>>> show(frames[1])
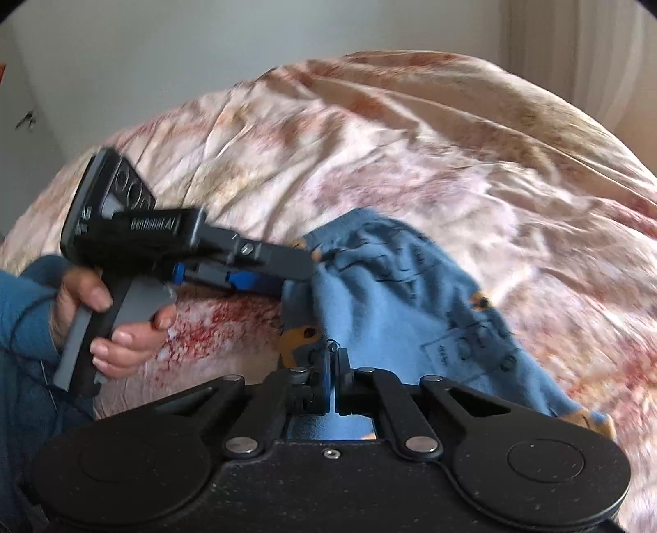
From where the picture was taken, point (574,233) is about 23.4 centimetres away.
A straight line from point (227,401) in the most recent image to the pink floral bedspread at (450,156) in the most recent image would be 38.2 centimetres long.
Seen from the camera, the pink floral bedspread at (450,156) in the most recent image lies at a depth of 35.1 centimetres.
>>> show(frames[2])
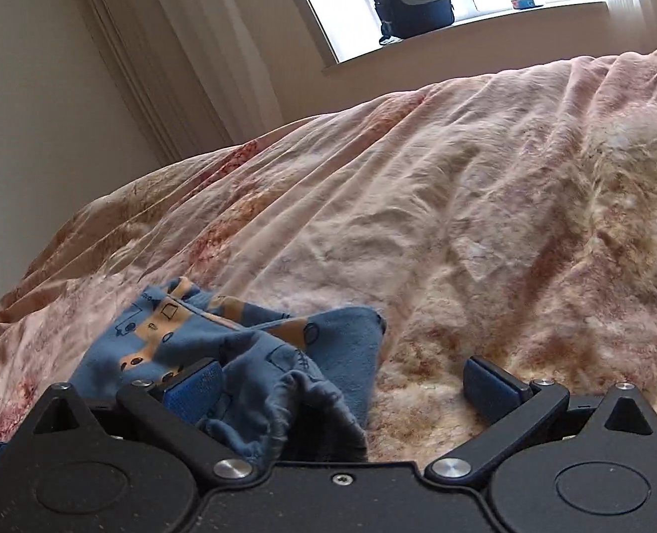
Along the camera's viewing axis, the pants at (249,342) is 15.2 centimetres out.
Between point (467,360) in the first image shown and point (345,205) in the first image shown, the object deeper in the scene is point (345,205) in the first image shown.
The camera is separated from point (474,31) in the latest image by 118.9 centimetres.
